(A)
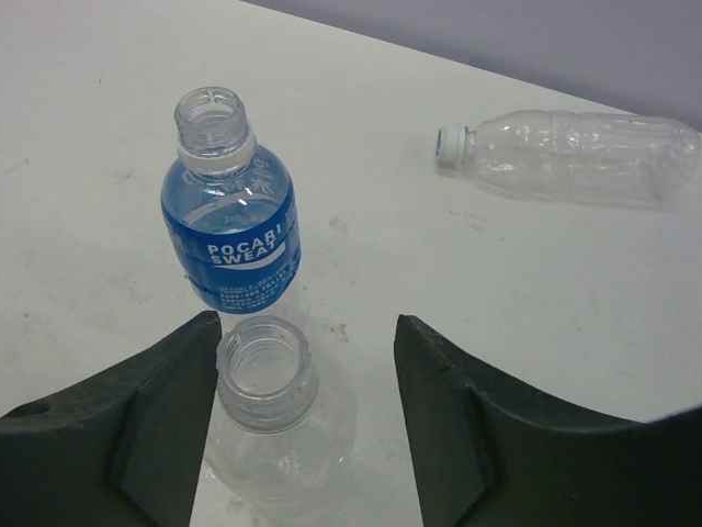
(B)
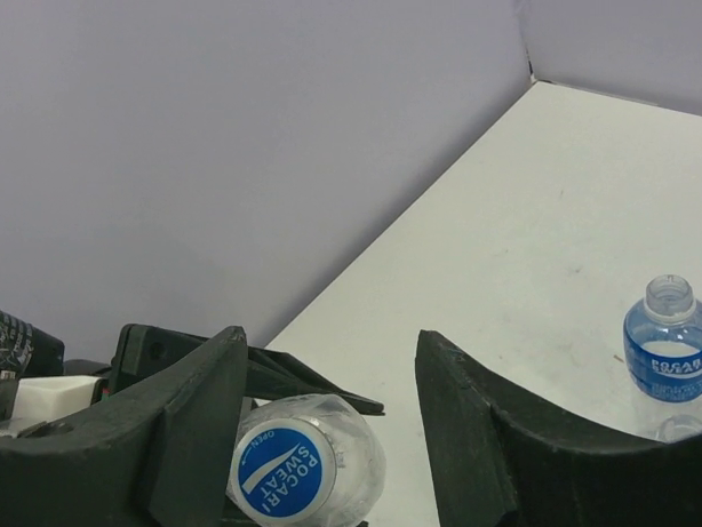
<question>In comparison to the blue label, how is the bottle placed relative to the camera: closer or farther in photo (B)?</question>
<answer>Farther.</answer>
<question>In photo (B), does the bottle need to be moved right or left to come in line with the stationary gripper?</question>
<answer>Left.</answer>
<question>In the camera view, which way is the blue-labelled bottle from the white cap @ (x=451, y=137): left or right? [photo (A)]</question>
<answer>Left.</answer>
